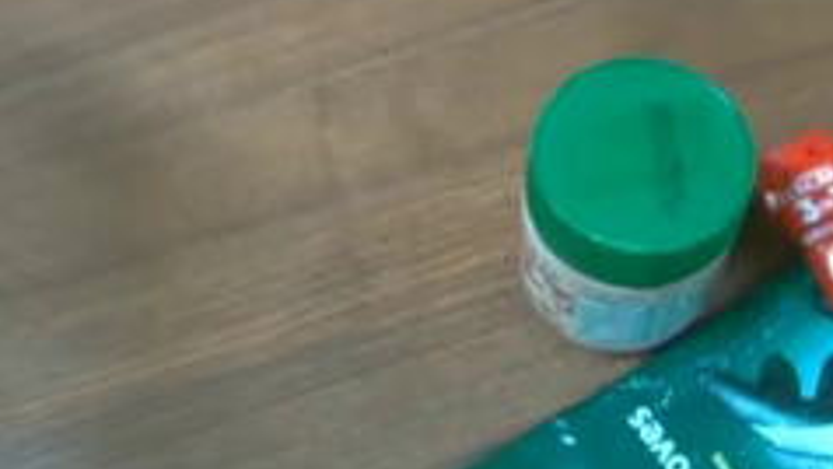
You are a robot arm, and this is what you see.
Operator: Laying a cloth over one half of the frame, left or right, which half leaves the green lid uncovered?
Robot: Left.
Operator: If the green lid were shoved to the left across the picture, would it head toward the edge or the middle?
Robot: The middle.
